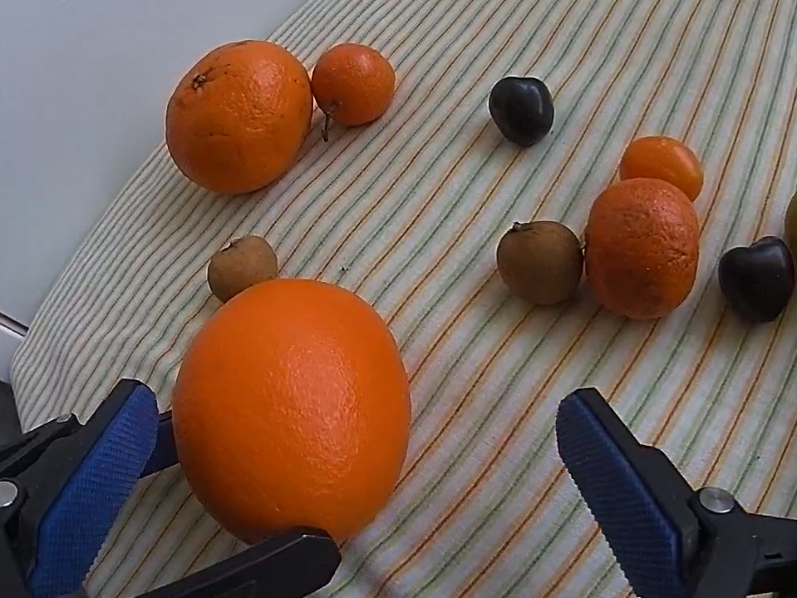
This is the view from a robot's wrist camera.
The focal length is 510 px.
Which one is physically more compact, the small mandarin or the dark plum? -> the dark plum
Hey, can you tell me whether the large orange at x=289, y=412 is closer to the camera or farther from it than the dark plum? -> closer
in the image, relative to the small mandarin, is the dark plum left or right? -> right
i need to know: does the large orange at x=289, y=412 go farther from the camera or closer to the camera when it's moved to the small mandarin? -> farther
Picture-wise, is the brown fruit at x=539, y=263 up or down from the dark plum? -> down
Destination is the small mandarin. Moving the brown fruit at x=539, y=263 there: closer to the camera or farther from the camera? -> farther
